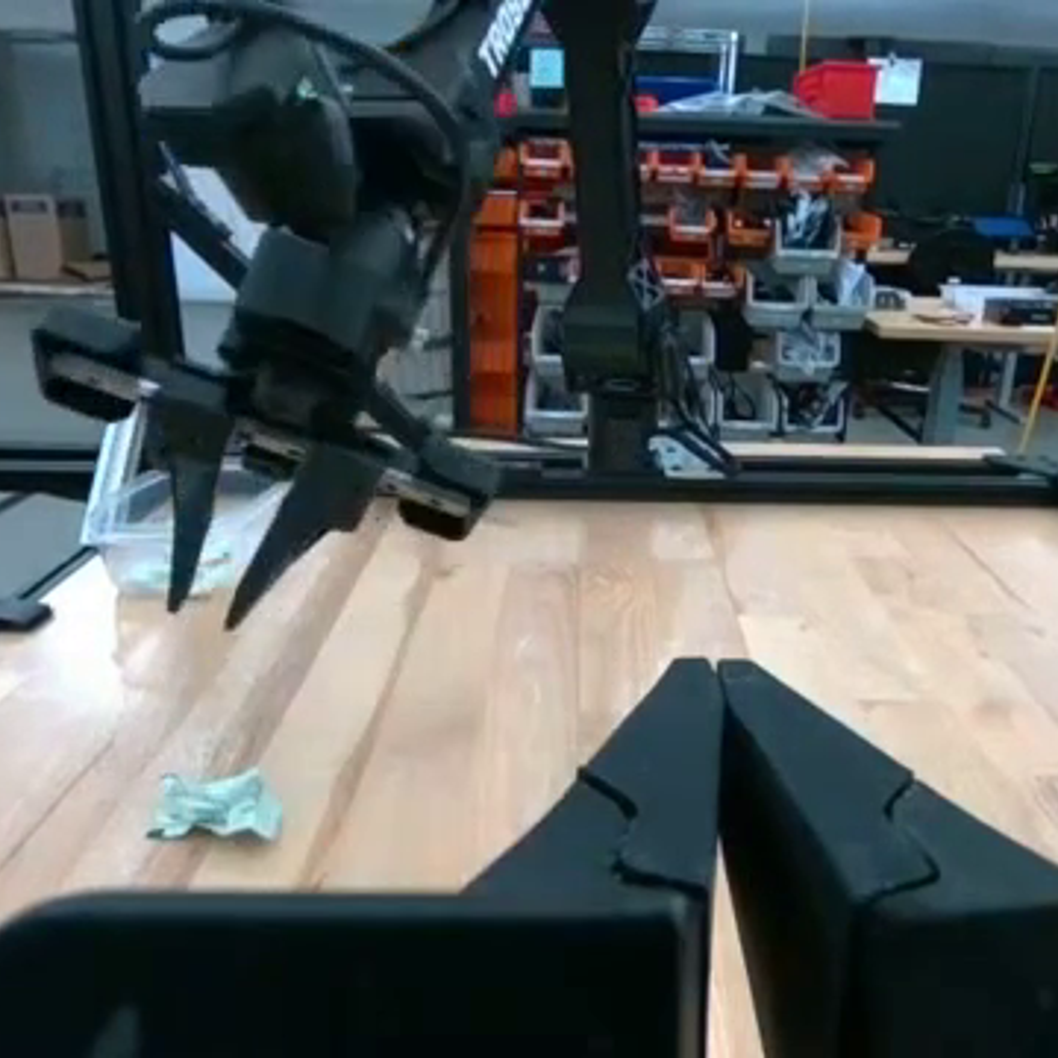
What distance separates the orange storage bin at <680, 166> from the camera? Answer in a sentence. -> Seen from the camera, the orange storage bin at <680, 166> lies at a depth of 83.7 in.
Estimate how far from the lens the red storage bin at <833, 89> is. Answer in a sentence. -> The camera is separated from the red storage bin at <833, 89> by 88.7 in.
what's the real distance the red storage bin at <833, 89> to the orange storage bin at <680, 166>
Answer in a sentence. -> The red storage bin at <833, 89> and the orange storage bin at <680, 166> sit about 18.0 in from each other.
